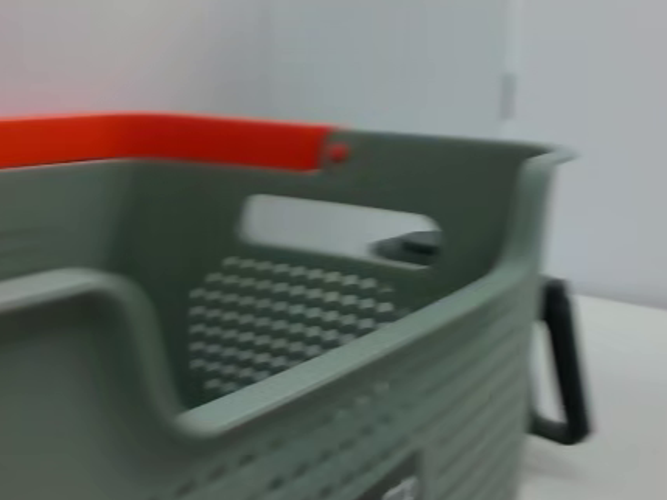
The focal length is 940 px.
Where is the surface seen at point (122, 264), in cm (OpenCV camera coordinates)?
(-11.3, 0.8, 50.1)

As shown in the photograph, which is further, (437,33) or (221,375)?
(437,33)

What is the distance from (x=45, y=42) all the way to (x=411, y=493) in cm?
30.6

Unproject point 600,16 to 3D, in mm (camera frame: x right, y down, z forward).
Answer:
(242, -212, 893)

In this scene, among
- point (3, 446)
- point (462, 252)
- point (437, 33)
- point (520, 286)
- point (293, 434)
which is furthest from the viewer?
point (437, 33)

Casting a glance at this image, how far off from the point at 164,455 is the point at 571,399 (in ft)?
1.240

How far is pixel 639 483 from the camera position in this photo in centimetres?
53.1

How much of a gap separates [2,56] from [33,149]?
0.150 ft

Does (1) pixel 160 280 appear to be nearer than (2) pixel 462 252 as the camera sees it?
No

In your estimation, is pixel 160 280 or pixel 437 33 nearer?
pixel 160 280

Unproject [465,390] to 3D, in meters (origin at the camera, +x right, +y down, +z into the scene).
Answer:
(0.043, 0.046, 0.312)

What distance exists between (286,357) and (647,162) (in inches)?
20.67

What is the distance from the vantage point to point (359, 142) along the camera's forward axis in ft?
1.481

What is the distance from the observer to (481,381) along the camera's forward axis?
32.6 centimetres

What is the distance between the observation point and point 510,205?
0.409 m

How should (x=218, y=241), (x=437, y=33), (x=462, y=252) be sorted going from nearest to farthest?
1. (x=462, y=252)
2. (x=218, y=241)
3. (x=437, y=33)

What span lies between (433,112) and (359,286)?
39.0 cm

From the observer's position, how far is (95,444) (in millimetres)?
170

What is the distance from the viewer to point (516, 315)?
35.5 cm

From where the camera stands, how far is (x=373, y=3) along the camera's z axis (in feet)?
2.367

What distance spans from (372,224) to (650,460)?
288mm

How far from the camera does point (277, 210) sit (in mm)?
651

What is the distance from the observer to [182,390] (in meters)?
0.520
